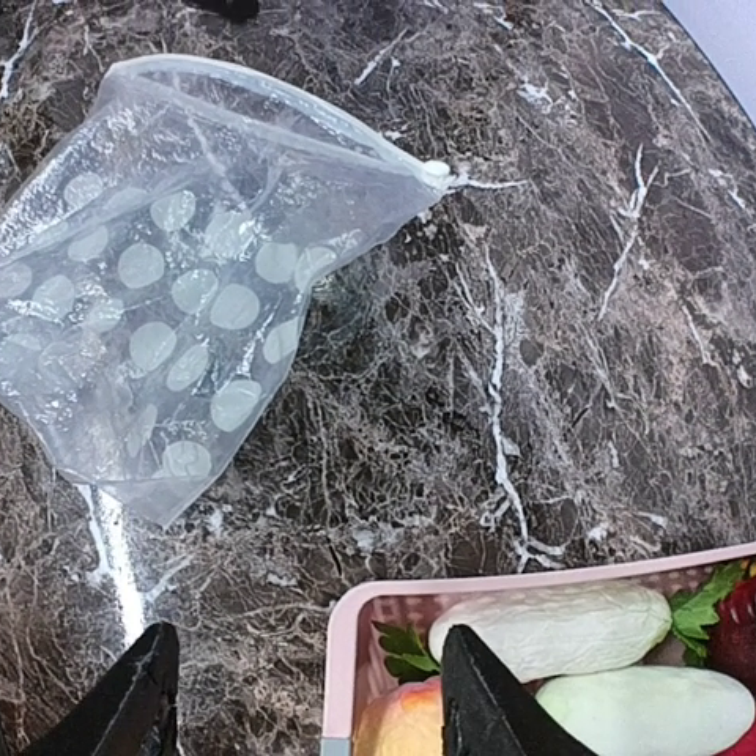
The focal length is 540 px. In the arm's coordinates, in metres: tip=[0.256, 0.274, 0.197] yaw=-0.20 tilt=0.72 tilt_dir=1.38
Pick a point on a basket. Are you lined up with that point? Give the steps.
Basket: at (352, 641)
Going straight down, the gripper lands at: (316, 572)
Error right in the image ≈ 0.014 m
Error up in the image ≈ -0.021 m
Image right, in the arm's axes = (cos(yaw), sin(yaw)) = (cos(-0.20), sin(-0.20)) = (0.980, -0.199)
Image up, in the arm's axes = (-sin(yaw), cos(yaw)) = (0.199, 0.980)
Move = error right × image right + error up × image up = 0.014 × (0.980, -0.199) + (-0.021) × (0.199, 0.980) = (0.010, -0.023) m
Target = tip + move = (0.256, 0.274) + (0.010, -0.023) = (0.266, 0.251) m
Distance to move = √(0.010² + (-0.023)²) = 0.025 m
Lined up (within 0.02 m)? 0.025 ≥ 0.02, so no
